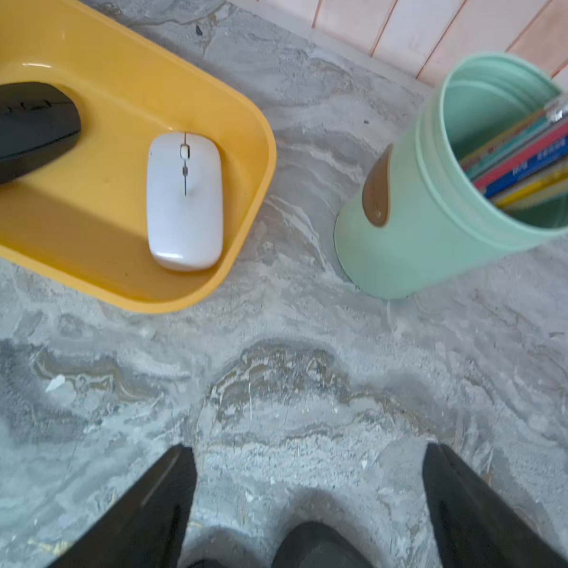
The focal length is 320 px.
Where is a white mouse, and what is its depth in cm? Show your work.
Position in the image: (184, 201)
Opposite edges: (183, 132), (186, 271)
Span in pixels = √((186 − 183)² + (271 − 132)²) = 139 px
Actual span ≈ 11.0 cm
Distance = focal length × actual span / span in pixels = 320 × 11.0 / 139 = 25.3 cm
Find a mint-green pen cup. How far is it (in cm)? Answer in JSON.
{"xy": [416, 235], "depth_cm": 21.4}
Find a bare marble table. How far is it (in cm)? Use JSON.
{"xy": [318, 374], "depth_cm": 27.6}
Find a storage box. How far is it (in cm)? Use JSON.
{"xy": [97, 211], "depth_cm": 25.4}
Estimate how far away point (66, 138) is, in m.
0.24
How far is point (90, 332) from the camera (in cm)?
23.8
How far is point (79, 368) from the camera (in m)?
0.23
